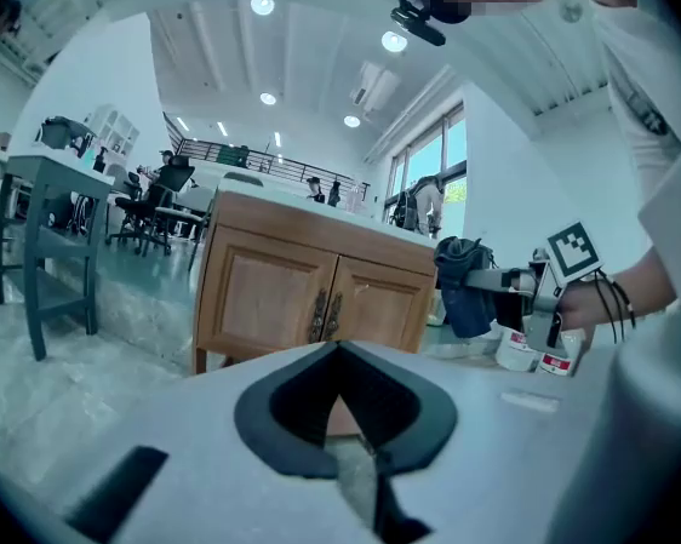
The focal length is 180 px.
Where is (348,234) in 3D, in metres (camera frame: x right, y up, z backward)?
(0.018, 0.083, -0.399)

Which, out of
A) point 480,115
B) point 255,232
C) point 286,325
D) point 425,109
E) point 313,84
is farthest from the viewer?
point 313,84

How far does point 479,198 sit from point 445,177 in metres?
1.312

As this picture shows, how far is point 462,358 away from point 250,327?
4.304 feet

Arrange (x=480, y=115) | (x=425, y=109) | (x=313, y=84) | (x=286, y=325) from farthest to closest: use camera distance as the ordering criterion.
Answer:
(x=313, y=84)
(x=425, y=109)
(x=480, y=115)
(x=286, y=325)

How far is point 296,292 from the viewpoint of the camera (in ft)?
1.284

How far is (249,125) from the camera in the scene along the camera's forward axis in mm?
5005

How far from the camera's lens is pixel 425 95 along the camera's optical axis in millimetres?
2974

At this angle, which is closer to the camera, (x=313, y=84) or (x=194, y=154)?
(x=313, y=84)

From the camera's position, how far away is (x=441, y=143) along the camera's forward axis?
11.198 feet

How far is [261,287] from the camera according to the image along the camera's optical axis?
1.222 feet

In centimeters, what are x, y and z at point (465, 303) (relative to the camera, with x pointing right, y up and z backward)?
(18.6, -5.0, -24.4)

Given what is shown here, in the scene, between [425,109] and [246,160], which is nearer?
[425,109]

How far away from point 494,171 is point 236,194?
10.628 ft

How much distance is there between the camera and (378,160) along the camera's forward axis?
239.31 inches

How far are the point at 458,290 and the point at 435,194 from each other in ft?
6.089

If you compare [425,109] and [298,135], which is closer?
[425,109]

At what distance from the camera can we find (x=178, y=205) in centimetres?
133.0

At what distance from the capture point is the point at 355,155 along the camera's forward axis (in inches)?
241.84

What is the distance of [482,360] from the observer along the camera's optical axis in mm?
1035

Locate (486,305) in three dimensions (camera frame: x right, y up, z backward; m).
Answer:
(0.217, -0.055, -0.234)

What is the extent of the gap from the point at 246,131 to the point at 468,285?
26.112 feet

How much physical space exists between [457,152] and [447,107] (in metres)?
1.326
